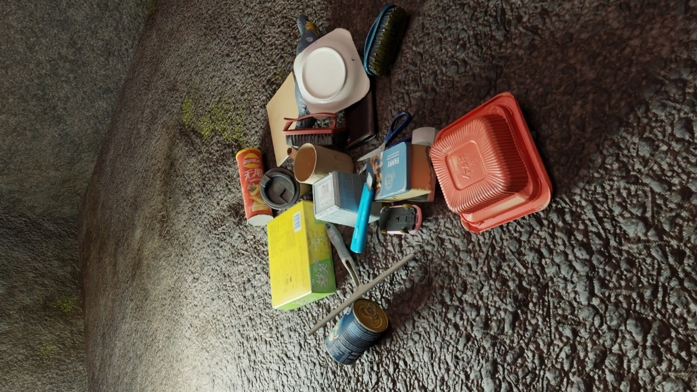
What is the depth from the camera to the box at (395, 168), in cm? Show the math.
Edge pixels: (366, 169), (432, 169)
True size across the view ≈ 11.5 cm
Apparent size = 432 - 366 = 66 px
Focal length ≈ 500 px
Depth = focal length * true size / apparent size = 500 * 11.5 / 66 = 87.1 cm
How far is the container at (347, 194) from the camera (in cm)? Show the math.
Edge pixels: (313, 203), (381, 203)
True size across the view ≈ 13.5 cm
Apparent size = 381 - 313 = 68 px
Depth = focal length * true size / apparent size = 500 * 13.5 / 68 = 99.3 cm
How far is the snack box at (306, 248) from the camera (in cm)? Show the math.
Edge pixels: (298, 202), (305, 304)
True size across the view ≈ 23.1 cm
Apparent size = sqrt((305 - 298)^2 + (304 - 202)^2) = 102 px
Depth = focal length * true size / apparent size = 500 * 23.1 / 102 = 113.2 cm
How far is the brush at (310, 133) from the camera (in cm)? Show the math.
Edge pixels: (282, 130), (345, 128)
True size across the view ≈ 13.8 cm
Apparent size = sqrt((345 - 282)^2 + (130 - 128)^2) = 63 px
Depth = focal length * true size / apparent size = 500 * 13.8 / 63 = 109.5 cm
